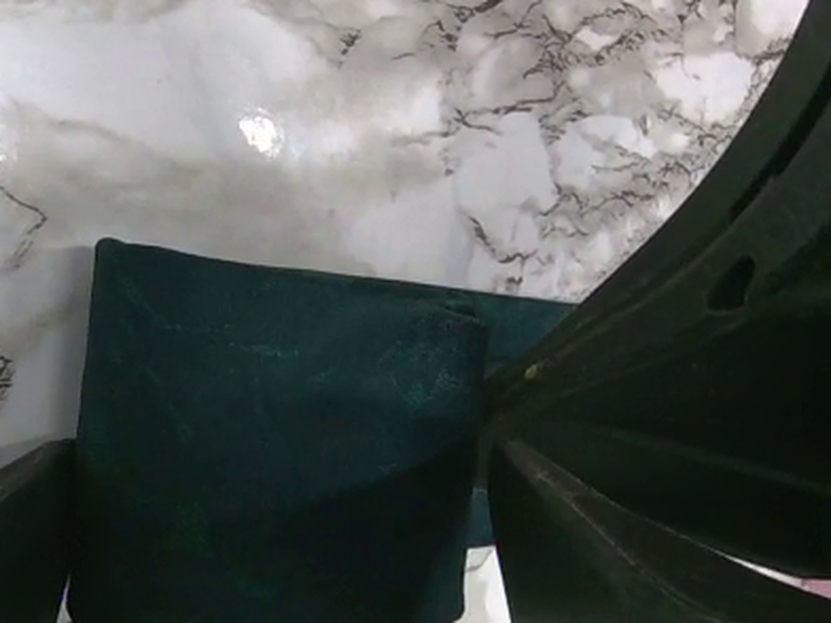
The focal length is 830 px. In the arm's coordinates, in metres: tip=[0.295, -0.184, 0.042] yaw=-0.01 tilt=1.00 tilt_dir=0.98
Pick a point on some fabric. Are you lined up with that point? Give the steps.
Fabric: pixel (278, 420)
Where the gripper would land if lowered vertically: (279, 462)
Gap right in the image ≈ -0.008 m
Gap up in the image ≈ 0.010 m
Image right, in the arm's axes = (cos(yaw), sin(yaw)) = (cos(-0.01), sin(-0.01)) = (1.000, -0.010)
Image up, in the arm's axes = (-sin(yaw), cos(yaw)) = (0.010, 1.000)
Move = gap right × image right + gap up × image up = -0.008 × (1.000, -0.010) + 0.010 × (0.010, 1.000) = (-0.008, 0.010) m
Target = tip + move = (0.295, -0.184) + (-0.008, 0.010) = (0.287, -0.174) m
Distance to move = √((-0.008)² + 0.010²) = 0.013 m
Lined up (within 0.02 m)? 0.013 < 0.02, so yes
